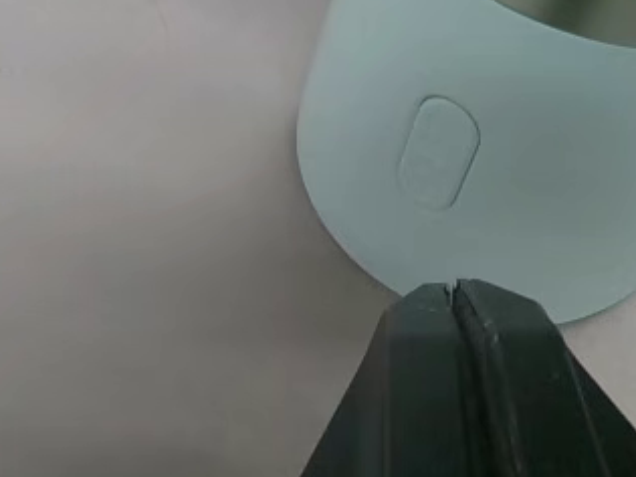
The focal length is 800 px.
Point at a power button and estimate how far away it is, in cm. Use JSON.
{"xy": [439, 150], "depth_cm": 12.0}
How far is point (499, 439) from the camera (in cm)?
6.4
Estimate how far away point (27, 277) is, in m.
0.130
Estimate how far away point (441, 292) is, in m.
0.099
